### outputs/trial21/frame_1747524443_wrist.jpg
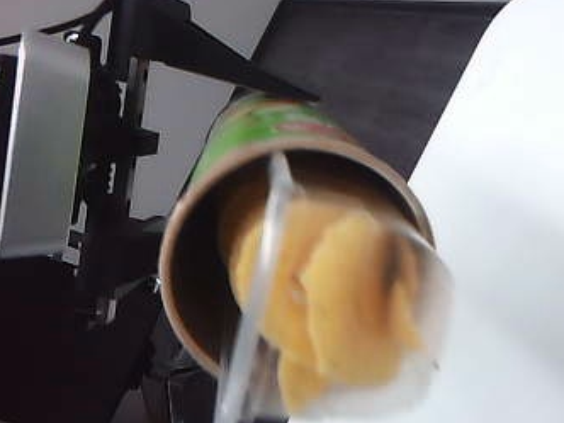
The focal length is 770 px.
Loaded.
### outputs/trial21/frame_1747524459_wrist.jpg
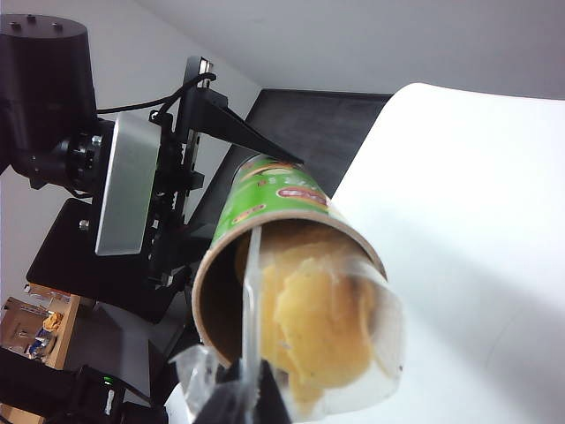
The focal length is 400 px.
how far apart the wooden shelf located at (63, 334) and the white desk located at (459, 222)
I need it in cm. Around 226.0 cm
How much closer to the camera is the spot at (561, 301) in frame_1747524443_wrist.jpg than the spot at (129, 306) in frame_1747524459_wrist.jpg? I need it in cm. 138.1 cm
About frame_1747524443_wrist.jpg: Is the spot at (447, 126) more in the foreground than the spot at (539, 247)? No
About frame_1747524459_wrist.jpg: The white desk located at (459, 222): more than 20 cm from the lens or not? Yes
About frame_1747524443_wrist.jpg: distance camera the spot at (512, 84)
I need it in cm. Around 57.9 cm
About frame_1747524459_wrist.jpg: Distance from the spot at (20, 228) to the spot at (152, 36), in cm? Around 143.7 cm
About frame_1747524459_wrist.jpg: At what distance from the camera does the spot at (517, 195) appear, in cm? Around 36.9 cm
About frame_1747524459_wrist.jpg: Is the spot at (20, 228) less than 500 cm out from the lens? Yes
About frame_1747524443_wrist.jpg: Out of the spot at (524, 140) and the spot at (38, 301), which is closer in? The spot at (524, 140)
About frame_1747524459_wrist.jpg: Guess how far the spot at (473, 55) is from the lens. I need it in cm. Around 109.4 cm
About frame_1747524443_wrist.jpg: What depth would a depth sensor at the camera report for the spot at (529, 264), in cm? Around 48.0 cm
